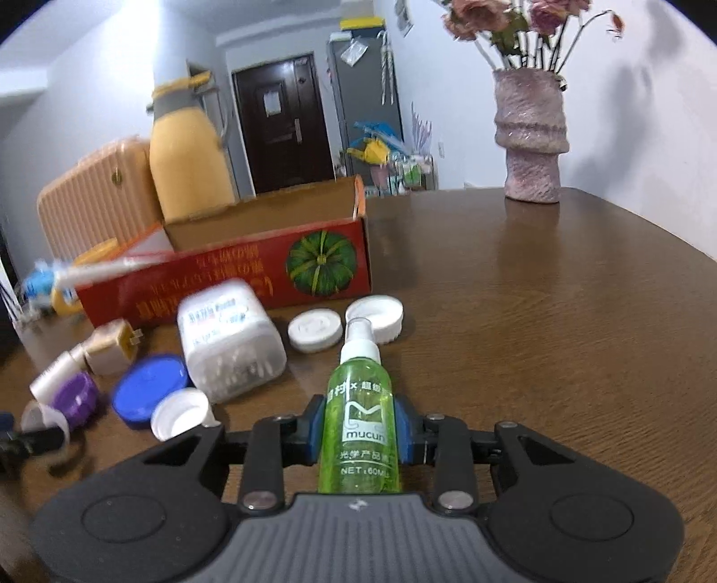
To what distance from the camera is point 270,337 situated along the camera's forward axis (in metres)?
0.203

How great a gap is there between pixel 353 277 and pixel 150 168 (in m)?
0.479

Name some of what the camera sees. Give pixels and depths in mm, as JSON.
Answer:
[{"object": "green spray bottle", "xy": [361, 428], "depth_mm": 116}]

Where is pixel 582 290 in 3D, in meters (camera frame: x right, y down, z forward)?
(0.203, -0.030, 0.254)

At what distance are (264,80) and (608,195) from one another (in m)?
4.751

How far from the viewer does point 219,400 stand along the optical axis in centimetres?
20.3

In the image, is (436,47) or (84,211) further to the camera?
(436,47)

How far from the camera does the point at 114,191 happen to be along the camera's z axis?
0.449 m

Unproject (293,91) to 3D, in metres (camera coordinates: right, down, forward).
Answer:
(-0.918, -3.200, 3.718)

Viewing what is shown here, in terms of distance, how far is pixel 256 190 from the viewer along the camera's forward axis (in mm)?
4457

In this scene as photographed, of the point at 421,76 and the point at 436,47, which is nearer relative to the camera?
the point at 436,47

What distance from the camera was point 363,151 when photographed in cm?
255.3

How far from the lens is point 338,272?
27.7 cm

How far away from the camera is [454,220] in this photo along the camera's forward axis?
449mm

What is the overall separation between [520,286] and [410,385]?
15.4cm

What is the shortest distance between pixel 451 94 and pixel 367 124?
4.082 ft

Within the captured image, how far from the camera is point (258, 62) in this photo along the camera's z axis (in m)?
3.402

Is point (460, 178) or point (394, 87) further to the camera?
point (394, 87)
